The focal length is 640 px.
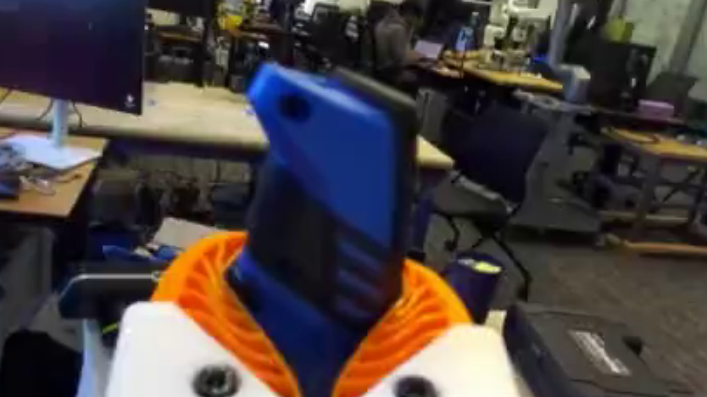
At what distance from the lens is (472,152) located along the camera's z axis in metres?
3.118

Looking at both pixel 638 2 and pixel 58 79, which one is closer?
pixel 58 79

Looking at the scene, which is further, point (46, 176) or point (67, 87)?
point (67, 87)

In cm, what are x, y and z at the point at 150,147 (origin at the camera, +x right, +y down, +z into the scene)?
(-56.7, -14.4, 174.3)

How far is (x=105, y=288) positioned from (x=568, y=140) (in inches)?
163.69

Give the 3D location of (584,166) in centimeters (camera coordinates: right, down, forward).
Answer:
(149.6, -21.0, 429.2)

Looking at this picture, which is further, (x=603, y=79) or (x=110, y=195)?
(x=603, y=79)

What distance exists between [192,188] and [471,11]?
3423mm

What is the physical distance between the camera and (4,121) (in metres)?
1.633

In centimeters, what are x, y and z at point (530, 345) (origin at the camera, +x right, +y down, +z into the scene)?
(22.5, 18.9, 83.5)

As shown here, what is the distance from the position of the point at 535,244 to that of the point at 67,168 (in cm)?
278.1

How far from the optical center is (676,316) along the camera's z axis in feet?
10.130

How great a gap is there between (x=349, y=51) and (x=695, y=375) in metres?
3.461

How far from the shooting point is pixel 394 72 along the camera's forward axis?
187.35 inches

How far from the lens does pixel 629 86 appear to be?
4016 mm

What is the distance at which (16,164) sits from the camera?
131.5 centimetres

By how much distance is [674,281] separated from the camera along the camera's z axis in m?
3.499

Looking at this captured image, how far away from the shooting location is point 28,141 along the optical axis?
146.0 centimetres

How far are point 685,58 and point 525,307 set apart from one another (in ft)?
15.811

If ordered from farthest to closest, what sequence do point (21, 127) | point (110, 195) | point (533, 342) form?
1. point (110, 195)
2. point (21, 127)
3. point (533, 342)

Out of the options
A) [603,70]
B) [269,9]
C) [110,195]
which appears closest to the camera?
[110,195]

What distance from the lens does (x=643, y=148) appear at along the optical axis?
3.548m

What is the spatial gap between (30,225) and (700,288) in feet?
11.139
